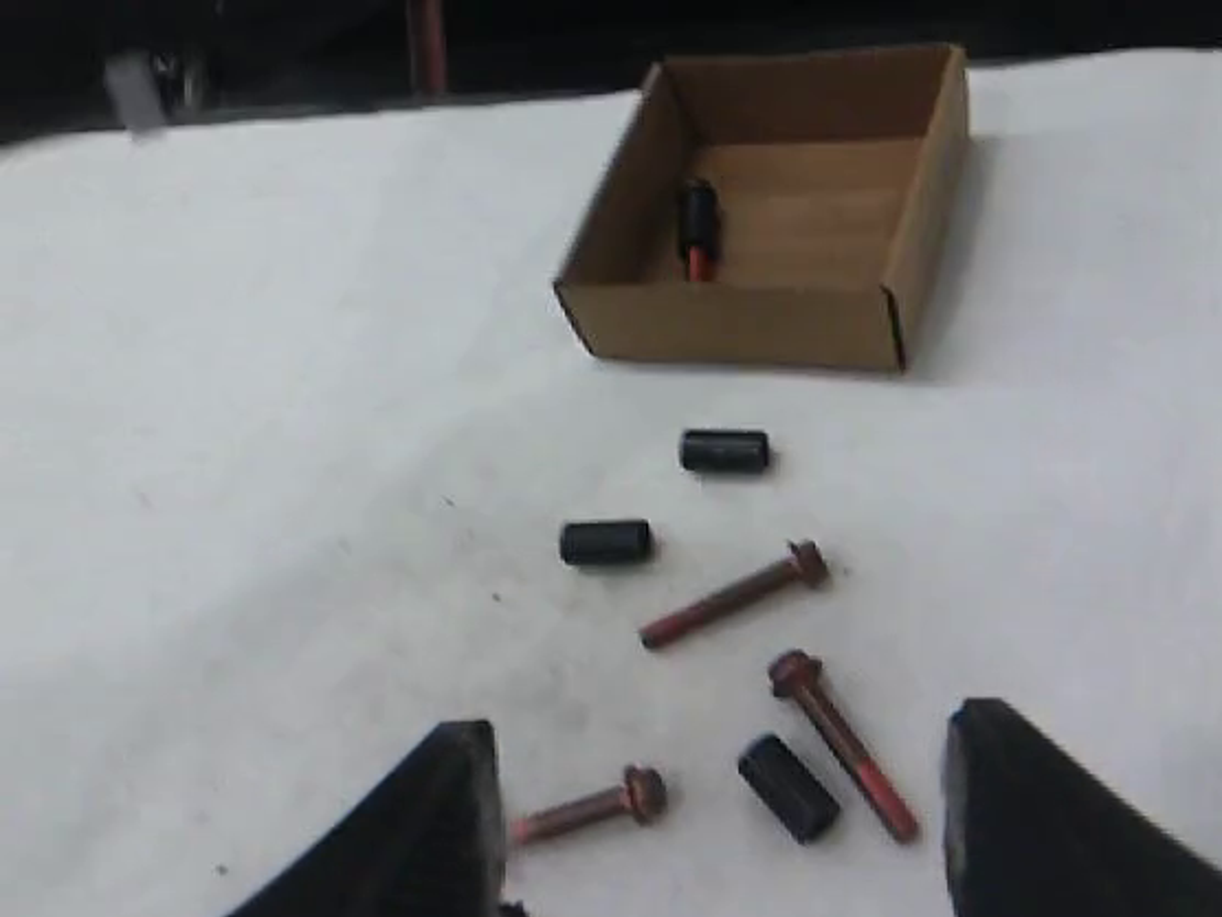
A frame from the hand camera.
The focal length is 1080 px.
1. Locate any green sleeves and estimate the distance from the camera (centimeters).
I can't tell, because I don't see any green sleeves.
2. what is distance of the loose bolts at pixel (737, 594) to the camera
Use a full sentence.
The loose bolts at pixel (737, 594) sit 40.1 cm from the camera.
3. Point to any sleeves, then give the depth in centimeters.
(724, 449), 42.5 cm
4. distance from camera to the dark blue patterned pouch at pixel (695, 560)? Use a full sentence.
I don't see any dark blue patterned pouch in this image.
5. How wide should I open the fingers to get around the cardboard box at pixel (737, 326)? Use a full sentence.
To fit around the cardboard box at pixel (737, 326), the fingers should spread 16.3 cm.
